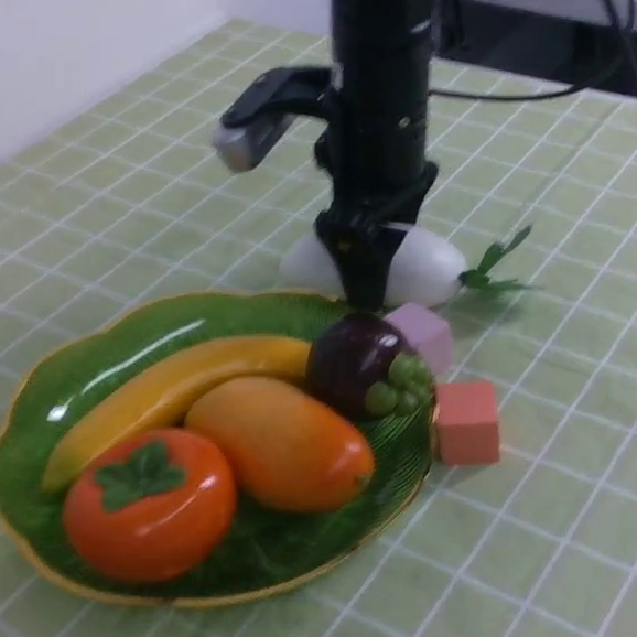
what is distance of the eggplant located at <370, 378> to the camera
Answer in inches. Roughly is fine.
21 inches.
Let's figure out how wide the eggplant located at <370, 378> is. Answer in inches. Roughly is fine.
2 inches.
